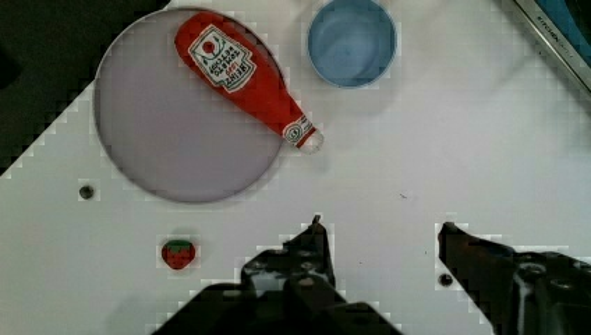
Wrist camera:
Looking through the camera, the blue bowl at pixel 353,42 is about 21.0 inches away.
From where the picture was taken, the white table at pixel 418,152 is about 21.7 inches away.
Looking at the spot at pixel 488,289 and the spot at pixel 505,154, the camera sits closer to the spot at pixel 488,289.
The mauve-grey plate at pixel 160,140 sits 21.1 inches from the camera.
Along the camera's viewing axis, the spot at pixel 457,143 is 21.7 inches out.
